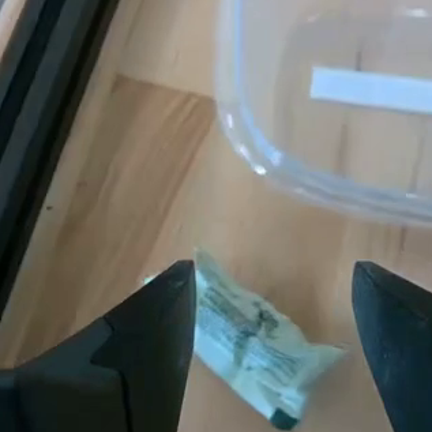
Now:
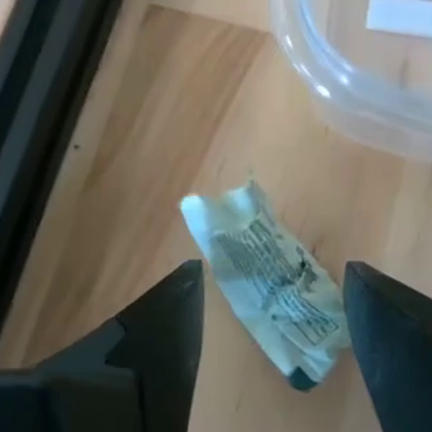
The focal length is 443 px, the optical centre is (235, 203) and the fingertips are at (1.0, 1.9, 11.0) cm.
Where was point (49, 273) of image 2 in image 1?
[25, 324]
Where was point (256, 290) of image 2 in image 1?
[224, 347]
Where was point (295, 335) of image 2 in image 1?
[268, 380]
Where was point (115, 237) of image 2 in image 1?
[86, 291]
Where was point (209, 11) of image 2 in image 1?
[170, 81]
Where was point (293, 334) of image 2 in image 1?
[267, 379]
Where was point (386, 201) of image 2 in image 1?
[330, 255]
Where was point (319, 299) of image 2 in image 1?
[283, 343]
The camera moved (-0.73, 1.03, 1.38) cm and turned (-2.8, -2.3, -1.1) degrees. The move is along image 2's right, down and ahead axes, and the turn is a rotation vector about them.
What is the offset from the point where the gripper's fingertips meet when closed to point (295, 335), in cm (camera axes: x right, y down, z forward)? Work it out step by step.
Same point in image 1: (268, 380)
Lens distortion: small
Corrected for the turn = (268, 380) rotated by (2.8, 2.3, 1.1) degrees = (282, 357)
Shift in y = 357 - 335 = 22 px
Pixels from centre = 357 - 203 = 154 px
Depth = (focal length * move down - pixels from centre * move ahead) / shift = (443 * 1.03 - 154 * 1.38) / 22 = (456.29 - 212.52) / 22 = 243.77 / 22 = 11.1 cm
Right of the camera = (x - centre x) * depth / focal length = (295 - 235) * 11.1 / 443 = 1.5 cm
Down from the camera = (y - centre y) * depth / focal length = (335 - 203) * 11.1 / 443 = 3.3 cm
From the fingertips = (right, down, depth) - fingertips = (1.5, 3.3, 11.1) - (1.0, 1.9, 11.0) = (0.5, 1.4, 0.1) cm
Between the fingers? maybe
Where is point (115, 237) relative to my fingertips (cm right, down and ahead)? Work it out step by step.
Same point in image 1: (86, 291)
Lens distortion: small
Corrected for the turn = (86, 291) rotated by (2.8, 2.3, 1.1) degrees = (105, 265)
Shift in y = 265 - 237 = 28 px
Pixels from centre = 265 - 203 = 62 px
Depth = (focal length * move down - pixels from centre * move ahead) / shift = (443 * 1.03 - 62 * 1.38) / 28 = (456.29 - 85.56) / 28 = 370.73 / 28 = 13.2 cm
Right of the camera = (x - centre x) * depth / focal length = (115 - 235) * 13.2 / 443 = -3.6 cm
Down from the camera = (y - centre y) * depth / focal length = (237 - 203) * 13.2 / 443 = 1.0 cm
From the fingertips = (right, down, depth) - fingertips = (-3.6, 1.0, 13.2) - (1.0, 1.9, 11.0) = (-4.6, -0.9, 2.2) cm
Between the fingers? no
